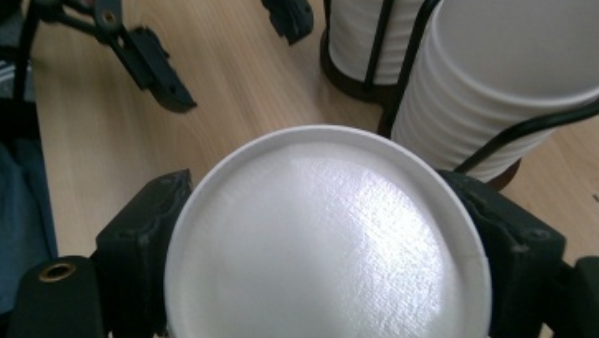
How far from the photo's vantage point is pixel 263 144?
80 mm

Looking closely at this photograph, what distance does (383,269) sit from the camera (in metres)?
0.076

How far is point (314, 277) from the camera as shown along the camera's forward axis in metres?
0.075

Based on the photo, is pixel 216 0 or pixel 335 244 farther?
pixel 216 0

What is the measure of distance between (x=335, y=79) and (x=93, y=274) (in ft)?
0.917

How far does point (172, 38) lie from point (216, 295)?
0.343m

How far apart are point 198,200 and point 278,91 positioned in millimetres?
260

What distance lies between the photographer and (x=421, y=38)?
0.213 meters

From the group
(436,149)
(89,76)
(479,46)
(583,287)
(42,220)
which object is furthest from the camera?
(89,76)

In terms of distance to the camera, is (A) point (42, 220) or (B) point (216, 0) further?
(B) point (216, 0)

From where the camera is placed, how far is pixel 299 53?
1.114ft

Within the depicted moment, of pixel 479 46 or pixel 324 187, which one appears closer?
pixel 324 187

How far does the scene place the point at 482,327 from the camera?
0.070 m

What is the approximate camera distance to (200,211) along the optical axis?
7.8cm

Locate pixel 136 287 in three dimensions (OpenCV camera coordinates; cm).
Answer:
(-3.2, 2.3, 6.8)

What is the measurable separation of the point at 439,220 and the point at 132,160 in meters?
0.290

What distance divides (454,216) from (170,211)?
0.062m

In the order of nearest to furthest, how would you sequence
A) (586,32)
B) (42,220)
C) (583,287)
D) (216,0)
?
(583,287), (586,32), (42,220), (216,0)

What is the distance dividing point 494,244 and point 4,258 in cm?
31.9

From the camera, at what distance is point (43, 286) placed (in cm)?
5.8

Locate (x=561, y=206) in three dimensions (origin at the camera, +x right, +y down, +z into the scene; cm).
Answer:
(19.4, 2.8, 27.3)

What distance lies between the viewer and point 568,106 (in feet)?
0.544

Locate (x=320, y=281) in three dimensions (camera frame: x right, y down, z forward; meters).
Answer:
(0.004, 0.023, 0.075)
